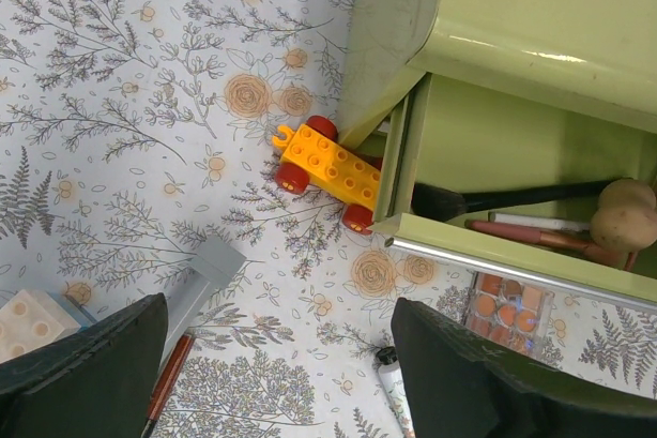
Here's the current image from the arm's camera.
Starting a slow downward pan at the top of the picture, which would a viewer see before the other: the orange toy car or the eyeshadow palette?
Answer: the orange toy car
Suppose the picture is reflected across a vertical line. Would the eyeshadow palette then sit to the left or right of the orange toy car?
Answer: left
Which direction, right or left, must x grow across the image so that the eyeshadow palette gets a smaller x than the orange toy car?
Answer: left
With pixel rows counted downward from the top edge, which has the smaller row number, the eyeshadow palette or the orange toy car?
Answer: the orange toy car
